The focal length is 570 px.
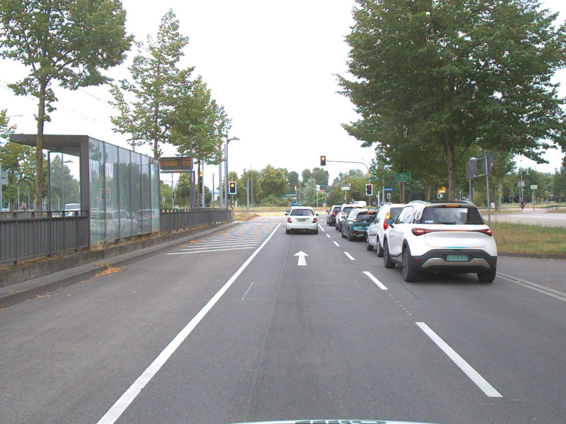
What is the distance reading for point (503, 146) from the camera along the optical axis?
20.5 metres

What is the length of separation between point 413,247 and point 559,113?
1477 cm

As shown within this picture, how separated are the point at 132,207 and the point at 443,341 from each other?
43.4ft

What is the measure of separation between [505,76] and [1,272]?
757 inches

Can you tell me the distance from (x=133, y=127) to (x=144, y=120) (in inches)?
49.3

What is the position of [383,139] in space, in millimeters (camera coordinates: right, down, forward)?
(5404, -3693, 30402)

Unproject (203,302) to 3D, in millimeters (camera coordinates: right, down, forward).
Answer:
(-1247, 1367, 9074)

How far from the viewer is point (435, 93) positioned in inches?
848

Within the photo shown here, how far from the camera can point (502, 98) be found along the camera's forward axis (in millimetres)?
21179

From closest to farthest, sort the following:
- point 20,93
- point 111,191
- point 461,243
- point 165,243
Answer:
point 461,243 → point 20,93 → point 111,191 → point 165,243

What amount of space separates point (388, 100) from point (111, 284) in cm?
1630

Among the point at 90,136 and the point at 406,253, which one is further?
the point at 90,136

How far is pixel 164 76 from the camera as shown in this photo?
75.7ft

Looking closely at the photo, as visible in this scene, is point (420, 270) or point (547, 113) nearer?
point (420, 270)

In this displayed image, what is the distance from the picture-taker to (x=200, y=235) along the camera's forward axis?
2629cm

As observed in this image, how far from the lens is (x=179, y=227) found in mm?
24813

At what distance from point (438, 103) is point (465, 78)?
55.7 inches

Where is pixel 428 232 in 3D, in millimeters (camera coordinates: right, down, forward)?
(2883, 391, 11179)

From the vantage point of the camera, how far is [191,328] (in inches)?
283

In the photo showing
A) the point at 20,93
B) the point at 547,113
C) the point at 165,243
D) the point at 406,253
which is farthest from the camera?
the point at 547,113

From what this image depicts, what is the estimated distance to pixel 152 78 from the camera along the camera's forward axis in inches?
856

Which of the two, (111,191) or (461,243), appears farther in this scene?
(111,191)

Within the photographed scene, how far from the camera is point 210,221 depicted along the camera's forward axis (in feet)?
110
